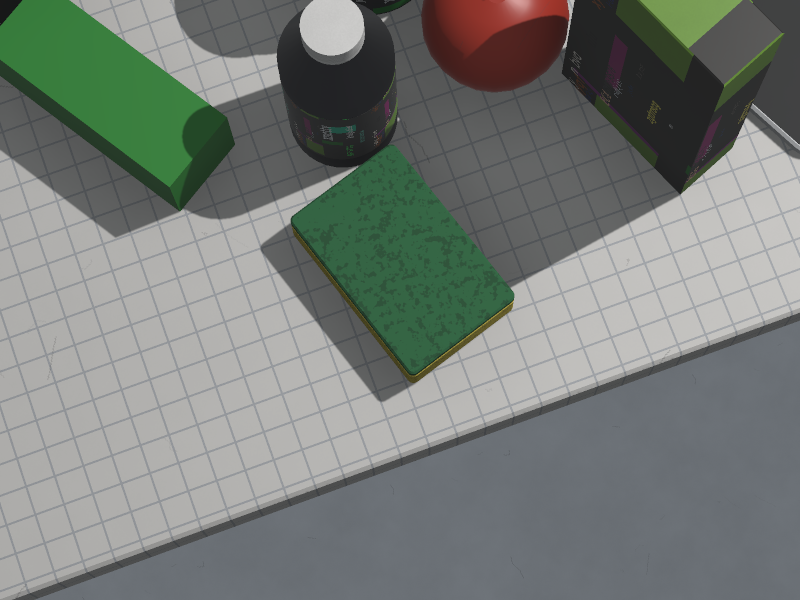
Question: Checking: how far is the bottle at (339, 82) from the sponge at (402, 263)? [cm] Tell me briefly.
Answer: About 11.1 cm.

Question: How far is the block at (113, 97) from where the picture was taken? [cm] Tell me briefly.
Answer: Somewhere near 108.5 cm.

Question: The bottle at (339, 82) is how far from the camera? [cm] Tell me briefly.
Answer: Around 101.8 cm.

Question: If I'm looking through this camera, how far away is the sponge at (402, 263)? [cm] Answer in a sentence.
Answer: The sponge at (402, 263) sits about 108.3 cm away.

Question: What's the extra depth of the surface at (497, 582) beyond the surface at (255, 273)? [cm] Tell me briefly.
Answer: 88.5 cm more distance.

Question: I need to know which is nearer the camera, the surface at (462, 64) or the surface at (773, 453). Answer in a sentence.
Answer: I'd say the surface at (462, 64).

